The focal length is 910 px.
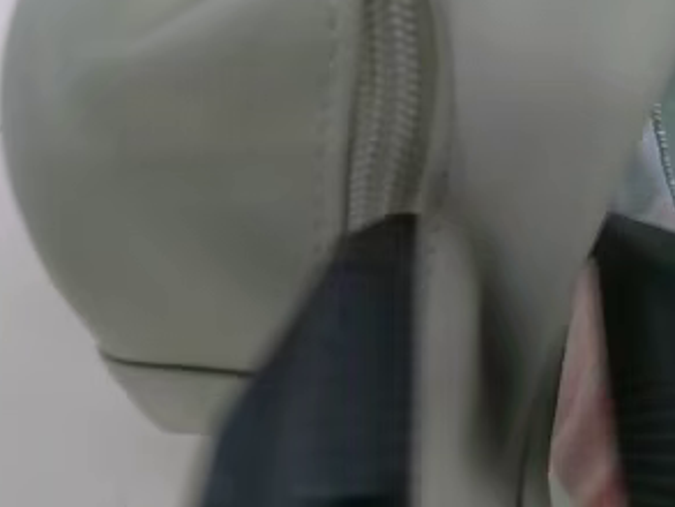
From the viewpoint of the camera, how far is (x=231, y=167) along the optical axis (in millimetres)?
109

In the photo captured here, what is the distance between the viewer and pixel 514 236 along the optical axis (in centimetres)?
8.5

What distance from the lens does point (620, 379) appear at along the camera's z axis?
0.075 meters

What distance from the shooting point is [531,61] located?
0.080 m

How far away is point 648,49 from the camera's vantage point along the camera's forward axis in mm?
76

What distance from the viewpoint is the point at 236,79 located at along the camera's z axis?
102 millimetres

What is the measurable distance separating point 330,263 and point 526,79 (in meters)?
0.024

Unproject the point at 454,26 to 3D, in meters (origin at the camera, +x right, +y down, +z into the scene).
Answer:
(0.011, -0.022, 0.087)

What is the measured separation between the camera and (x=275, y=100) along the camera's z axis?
0.335ft

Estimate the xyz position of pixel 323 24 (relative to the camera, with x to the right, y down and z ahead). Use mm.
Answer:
(-1, -24, 95)

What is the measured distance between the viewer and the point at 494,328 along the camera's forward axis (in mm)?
89

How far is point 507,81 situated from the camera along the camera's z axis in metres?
0.082

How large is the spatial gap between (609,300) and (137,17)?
6.4 centimetres

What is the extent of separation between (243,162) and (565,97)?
43 mm

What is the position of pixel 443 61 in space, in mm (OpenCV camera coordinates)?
(11, -20, 92)
